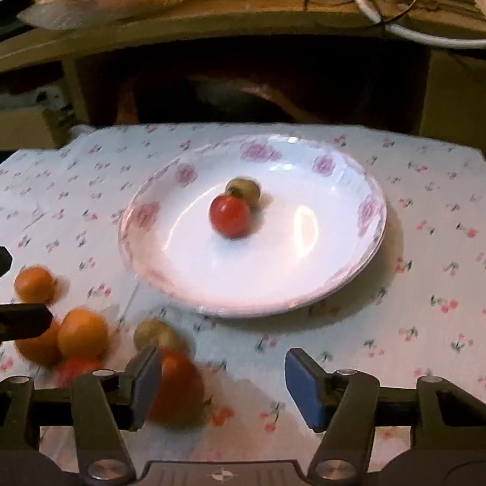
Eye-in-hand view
**Question:** Any idea how wide the red tomato located at (228,212) is? (Unit: centimeters)
**Answer:** 2.9

**Question:** Which of the cherry-print cloth or the plate is the shorter distance from the camera?
**Answer:** cherry-print cloth

